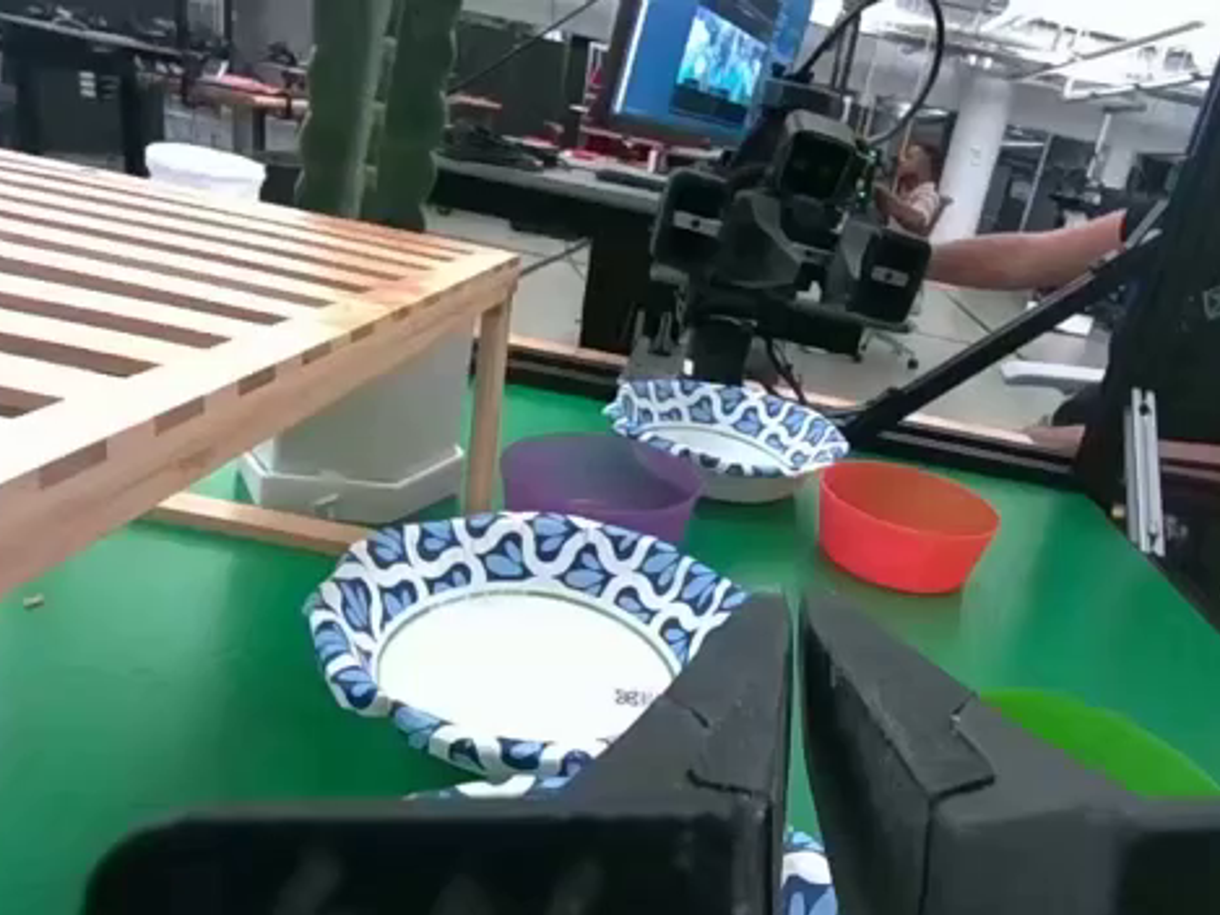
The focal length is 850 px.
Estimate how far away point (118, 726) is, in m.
0.314
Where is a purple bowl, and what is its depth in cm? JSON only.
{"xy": [591, 476], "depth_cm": 53.9}
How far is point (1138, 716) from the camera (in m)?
0.454
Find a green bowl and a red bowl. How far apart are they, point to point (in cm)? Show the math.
Green bowl: pixel (1088, 731), depth ~ 33.9 cm
Red bowl: pixel (898, 547), depth ~ 51.6 cm
Difference in the image plane ~ 7.2 cm
Depth difference = 51.6 - 33.9 = 17.7 cm
Straight-line distance = sqrt(difference in the image plane**2 + depth difference**2) = sqrt(7.2**2 + 17.7**2) = 19.1 cm
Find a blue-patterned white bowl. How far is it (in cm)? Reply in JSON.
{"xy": [511, 625], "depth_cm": 40.1}
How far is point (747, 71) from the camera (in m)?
1.322
